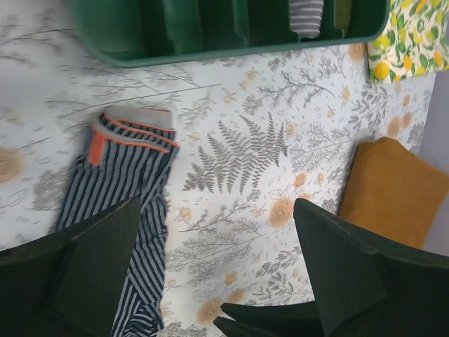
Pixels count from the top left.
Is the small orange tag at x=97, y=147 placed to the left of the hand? yes
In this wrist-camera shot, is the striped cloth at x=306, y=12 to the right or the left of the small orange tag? right
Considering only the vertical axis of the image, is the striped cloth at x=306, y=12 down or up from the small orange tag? up
